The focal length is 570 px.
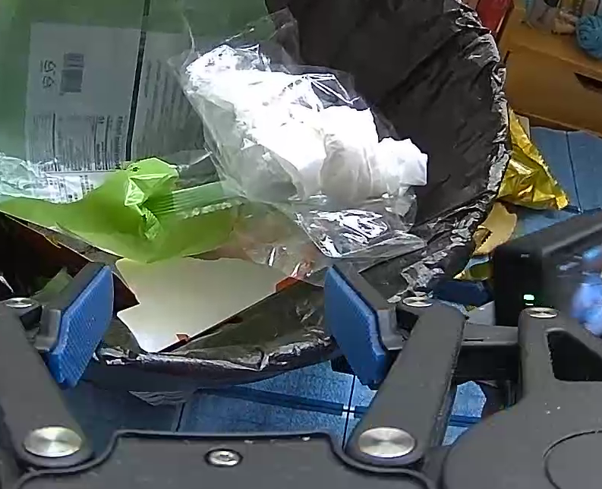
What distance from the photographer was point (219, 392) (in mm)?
370

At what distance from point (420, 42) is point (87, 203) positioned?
17.6cm

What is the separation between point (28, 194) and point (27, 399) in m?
0.249

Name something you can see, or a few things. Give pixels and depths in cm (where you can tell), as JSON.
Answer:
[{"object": "green bag", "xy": [75, 58], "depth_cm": 29.6}, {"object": "clear bag", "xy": [288, 134]}]

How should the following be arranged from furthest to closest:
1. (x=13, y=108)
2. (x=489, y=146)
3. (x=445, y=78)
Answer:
(x=13, y=108)
(x=445, y=78)
(x=489, y=146)

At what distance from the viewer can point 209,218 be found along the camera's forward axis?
23.2 cm

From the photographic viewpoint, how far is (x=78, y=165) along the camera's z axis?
32.8 centimetres

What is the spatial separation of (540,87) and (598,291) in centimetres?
37.3

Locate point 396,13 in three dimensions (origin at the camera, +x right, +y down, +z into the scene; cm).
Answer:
(5.2, -11.6, 27.1)

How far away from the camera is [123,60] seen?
0.309 metres

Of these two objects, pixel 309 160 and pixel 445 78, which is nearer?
pixel 309 160

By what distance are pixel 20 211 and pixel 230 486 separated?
243 mm

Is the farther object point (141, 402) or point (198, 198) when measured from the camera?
point (141, 402)

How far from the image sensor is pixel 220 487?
0.192ft

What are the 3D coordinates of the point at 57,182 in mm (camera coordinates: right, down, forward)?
(-141, -33, 306)

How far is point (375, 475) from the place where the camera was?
6.2cm

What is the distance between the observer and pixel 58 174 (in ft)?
1.022

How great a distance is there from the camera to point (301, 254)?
22.2 centimetres
